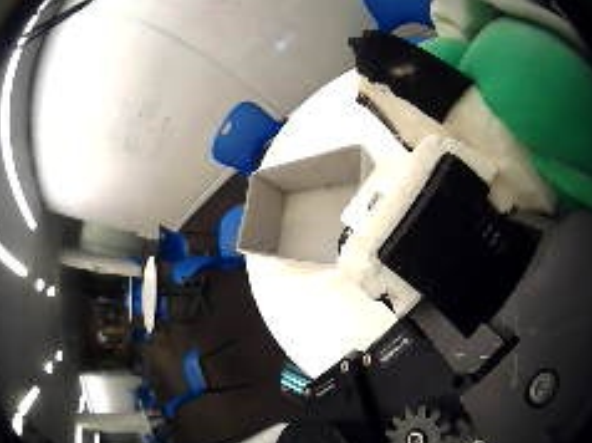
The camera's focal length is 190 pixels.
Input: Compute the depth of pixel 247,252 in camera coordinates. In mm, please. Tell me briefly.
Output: Along the camera's viewing axis, pixel 247,252 is 461 mm out.
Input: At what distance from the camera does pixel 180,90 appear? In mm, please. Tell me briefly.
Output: The depth of pixel 180,90 is 1458 mm.
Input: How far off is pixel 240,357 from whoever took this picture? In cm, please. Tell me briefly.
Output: The depth of pixel 240,357 is 177.2 cm.
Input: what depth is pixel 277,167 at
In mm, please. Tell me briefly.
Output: Relative to the camera, pixel 277,167 sits at a depth of 479 mm.
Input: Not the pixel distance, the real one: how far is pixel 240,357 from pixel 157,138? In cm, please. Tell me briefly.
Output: As the crow flies, pixel 240,357 to pixel 157,138 is 278.5 cm.
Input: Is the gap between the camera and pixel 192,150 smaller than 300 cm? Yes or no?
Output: yes
